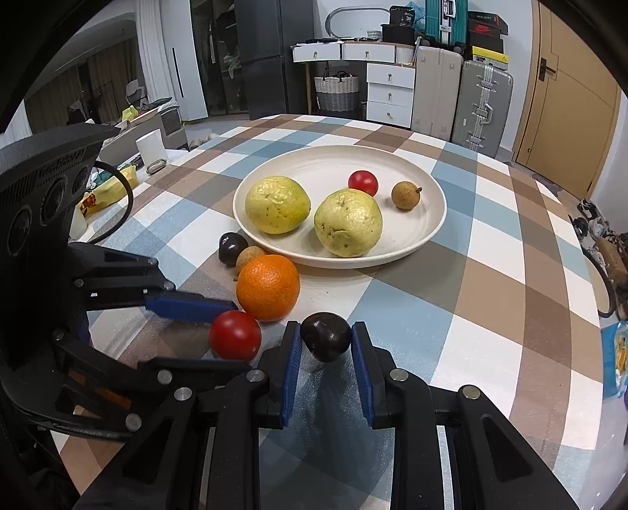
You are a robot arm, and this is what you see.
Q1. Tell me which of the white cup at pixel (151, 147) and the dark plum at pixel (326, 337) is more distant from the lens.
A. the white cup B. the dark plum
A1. A

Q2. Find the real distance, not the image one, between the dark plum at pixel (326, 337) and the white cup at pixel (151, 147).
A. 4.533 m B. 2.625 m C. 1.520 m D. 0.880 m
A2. D

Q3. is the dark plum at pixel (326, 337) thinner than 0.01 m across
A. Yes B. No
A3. B

